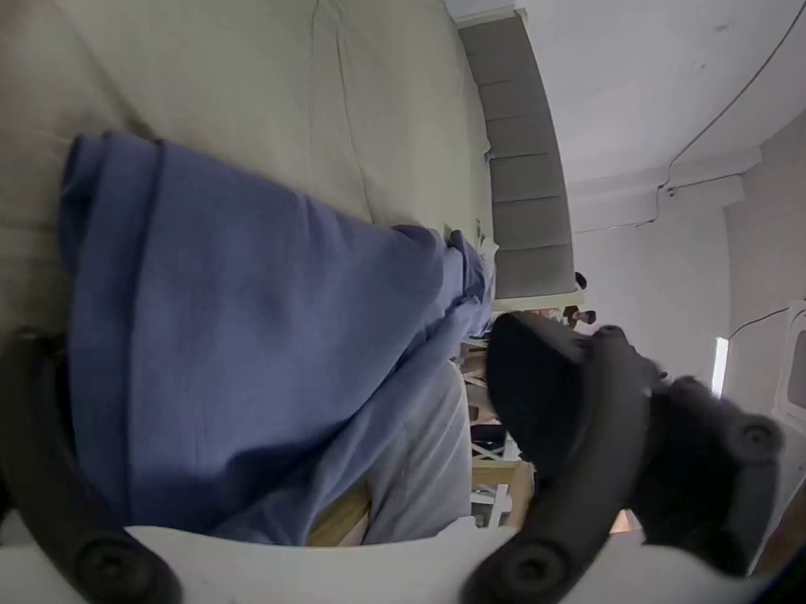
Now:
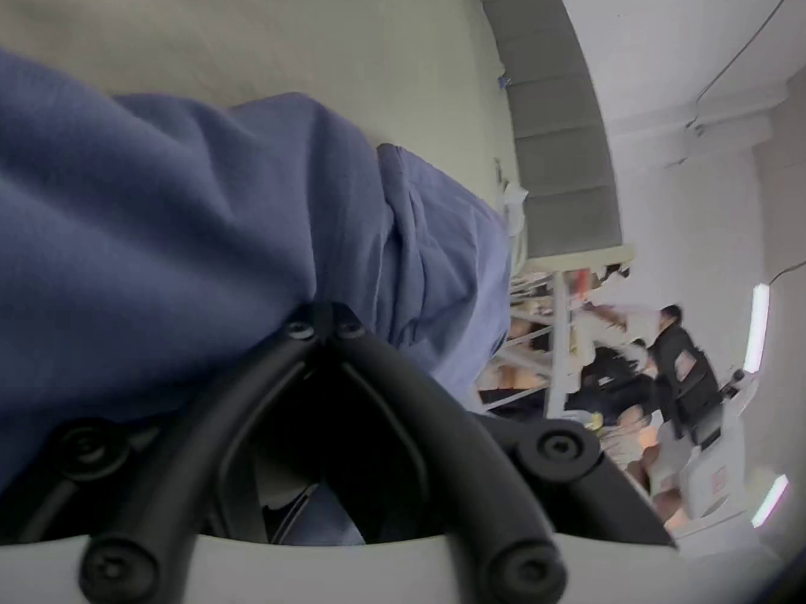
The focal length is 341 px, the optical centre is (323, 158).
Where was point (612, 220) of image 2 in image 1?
[567, 270]
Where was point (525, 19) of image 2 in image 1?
[511, 102]
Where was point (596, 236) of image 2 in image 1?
[552, 283]
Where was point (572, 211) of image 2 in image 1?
[534, 264]
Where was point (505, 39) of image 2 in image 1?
[492, 118]
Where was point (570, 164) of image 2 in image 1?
[536, 226]
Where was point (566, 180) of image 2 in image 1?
[531, 239]
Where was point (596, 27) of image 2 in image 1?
[571, 102]
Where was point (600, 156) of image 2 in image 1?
[561, 221]
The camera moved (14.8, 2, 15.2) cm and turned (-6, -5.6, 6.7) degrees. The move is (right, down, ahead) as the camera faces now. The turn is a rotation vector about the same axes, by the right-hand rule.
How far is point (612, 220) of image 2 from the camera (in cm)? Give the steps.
In image 1: (567, 270)
Lens distortion: too large to triangulate
Depth ~ 66.7 cm
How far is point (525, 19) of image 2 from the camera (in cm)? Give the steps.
In image 1: (511, 102)
Lens distortion: too large to triangulate
Depth ~ 86.7 cm
